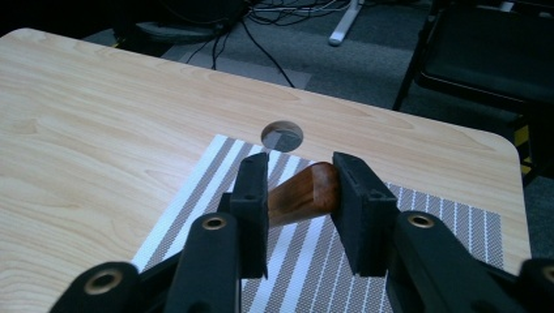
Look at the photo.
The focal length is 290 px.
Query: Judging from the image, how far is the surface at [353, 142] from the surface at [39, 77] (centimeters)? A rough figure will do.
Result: Around 47 cm, point to point.
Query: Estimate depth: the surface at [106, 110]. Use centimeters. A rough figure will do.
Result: About 37 cm.
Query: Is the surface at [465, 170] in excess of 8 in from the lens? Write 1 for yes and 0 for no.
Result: 1
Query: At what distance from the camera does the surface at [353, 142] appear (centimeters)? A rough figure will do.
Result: 33 cm from the camera.
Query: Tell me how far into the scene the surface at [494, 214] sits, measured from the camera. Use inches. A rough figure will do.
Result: About 11 in from the camera.
